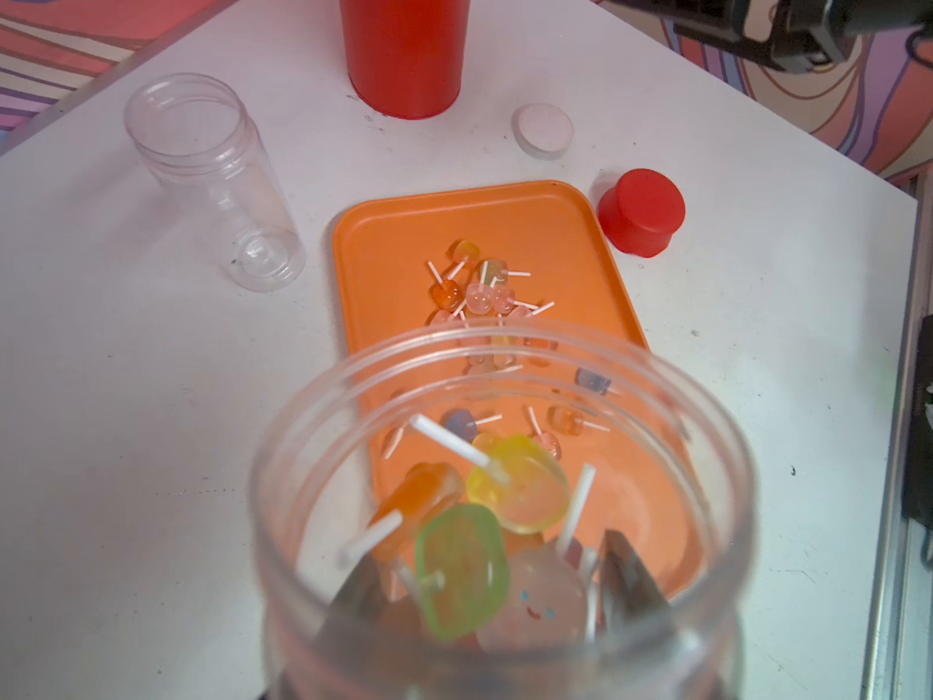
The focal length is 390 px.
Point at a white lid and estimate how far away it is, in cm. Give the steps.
Position in the image: (542, 130)
Edge pixels: (513, 131), (574, 131)
Span in pixels = 574 - 513 = 61 px
Real span ≈ 6.0 cm
Depth = focal length × real span / span in pixels = 390 × 6.0 / 61 = 38.4 cm
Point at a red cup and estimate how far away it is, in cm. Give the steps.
Position in the image: (404, 55)
Edge pixels: (346, 60), (463, 60)
Span in pixels = 463 - 346 = 117 px
Real span ≈ 10.2 cm
Depth = focal length × real span / span in pixels = 390 × 10.2 / 117 = 34.0 cm
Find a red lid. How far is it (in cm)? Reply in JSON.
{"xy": [639, 213], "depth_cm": 33.1}
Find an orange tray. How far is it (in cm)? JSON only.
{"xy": [397, 243], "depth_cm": 31.3}
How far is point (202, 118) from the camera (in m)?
0.193
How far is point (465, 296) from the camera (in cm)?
29.8
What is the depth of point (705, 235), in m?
0.373
